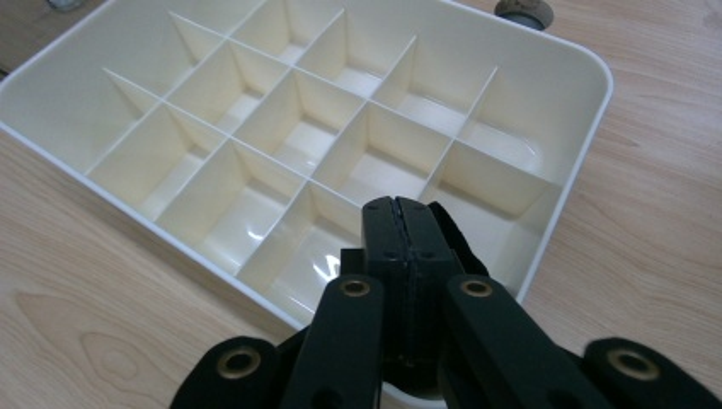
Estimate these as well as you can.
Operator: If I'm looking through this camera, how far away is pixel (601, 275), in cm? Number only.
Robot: 22.0
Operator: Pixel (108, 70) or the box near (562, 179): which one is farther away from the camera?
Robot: pixel (108, 70)
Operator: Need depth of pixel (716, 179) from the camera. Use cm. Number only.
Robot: 24.4
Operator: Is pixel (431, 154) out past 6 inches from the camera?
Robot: Yes.
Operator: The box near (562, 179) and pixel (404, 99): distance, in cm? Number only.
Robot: 14.0
